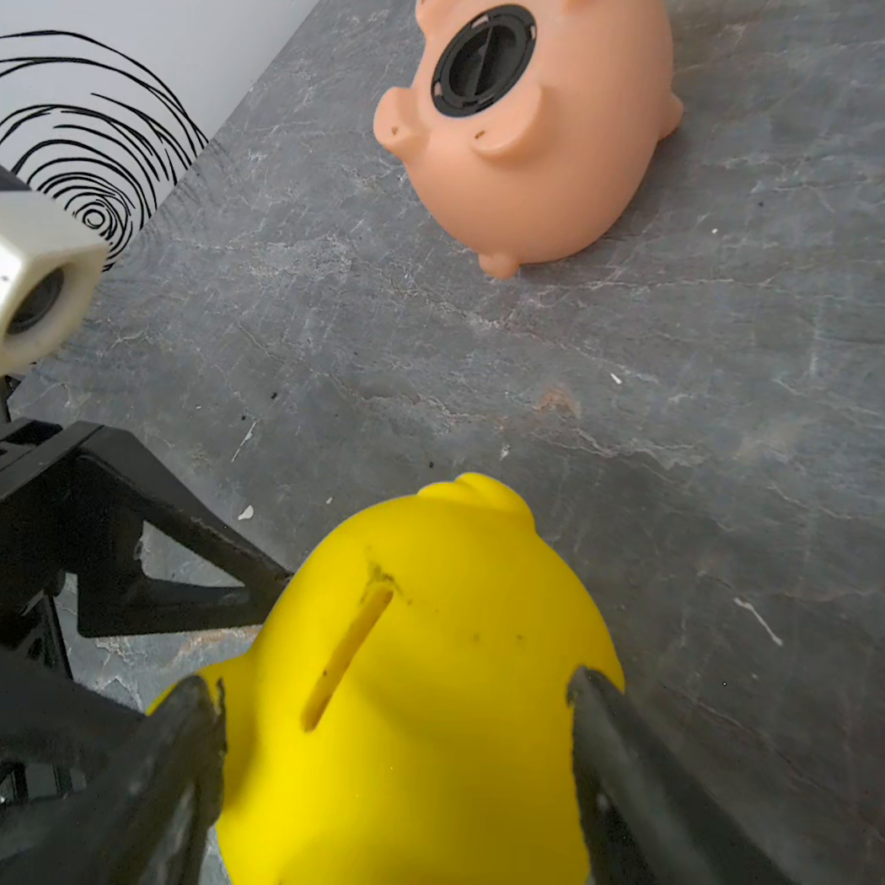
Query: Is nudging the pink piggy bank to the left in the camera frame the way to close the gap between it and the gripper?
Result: Yes.
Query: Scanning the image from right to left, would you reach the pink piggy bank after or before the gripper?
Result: Before.
